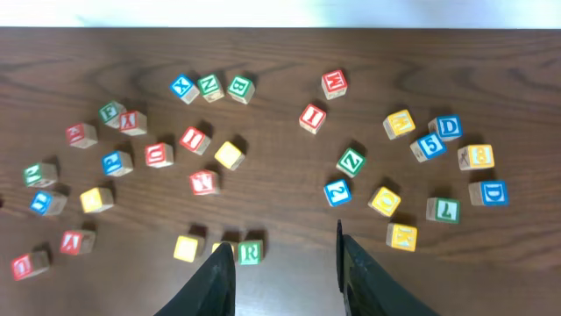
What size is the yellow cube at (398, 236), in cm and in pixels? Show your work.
Physical size ≈ 3.5 cm
Endpoints: (387, 234), (415, 239)
Apparent size = √((415 − 387)² + (239 − 234)²) = 28 px
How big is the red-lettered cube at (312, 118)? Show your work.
Physical size ≈ 3.3 cm
Endpoints: (306, 128), (318, 109)
Apparent size = √((318 − 306)² + (128 − 109)²) = 22 px
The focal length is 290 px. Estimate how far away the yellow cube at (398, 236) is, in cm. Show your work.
Distance = focal length × physical size ÷ apparent size = 290 × 3.5 ÷ 28 = 36.2 cm
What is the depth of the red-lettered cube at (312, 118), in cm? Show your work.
Distance = focal length × physical size ÷ apparent size = 290 × 3.3 ÷ 22 = 43.5 cm
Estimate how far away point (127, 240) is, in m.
0.450
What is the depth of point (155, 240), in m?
0.445
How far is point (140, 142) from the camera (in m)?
0.475
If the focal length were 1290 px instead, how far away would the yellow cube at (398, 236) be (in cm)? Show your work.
Distance = focal length × physical size ÷ apparent size = 1290 × 3.5 ÷ 28 = 161.2 cm
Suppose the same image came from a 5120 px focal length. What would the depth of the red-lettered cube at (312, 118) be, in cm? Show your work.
Distance = focal length × physical size ÷ apparent size = 5120 × 3.3 ÷ 22 = 768.0 cm
